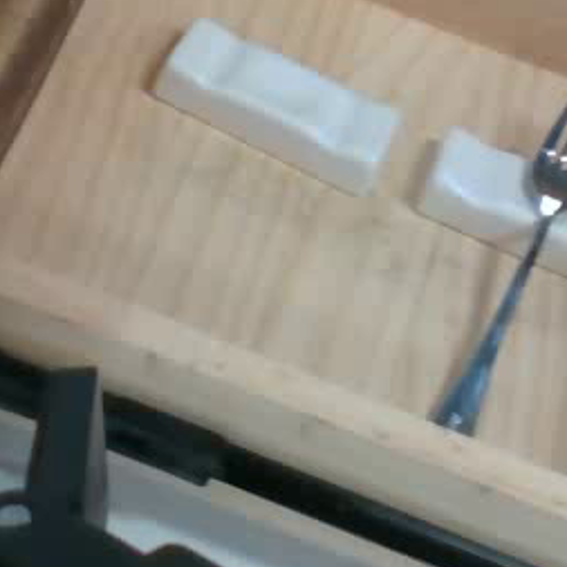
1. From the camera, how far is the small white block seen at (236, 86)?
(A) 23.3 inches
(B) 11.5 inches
A
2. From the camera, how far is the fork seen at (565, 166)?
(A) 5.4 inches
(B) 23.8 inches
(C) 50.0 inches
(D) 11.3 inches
B
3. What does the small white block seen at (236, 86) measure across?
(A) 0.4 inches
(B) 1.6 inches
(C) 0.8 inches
B
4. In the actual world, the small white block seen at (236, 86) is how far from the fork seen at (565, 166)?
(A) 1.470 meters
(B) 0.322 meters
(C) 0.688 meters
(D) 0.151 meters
D
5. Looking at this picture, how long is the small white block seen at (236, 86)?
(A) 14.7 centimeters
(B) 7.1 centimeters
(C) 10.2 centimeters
C
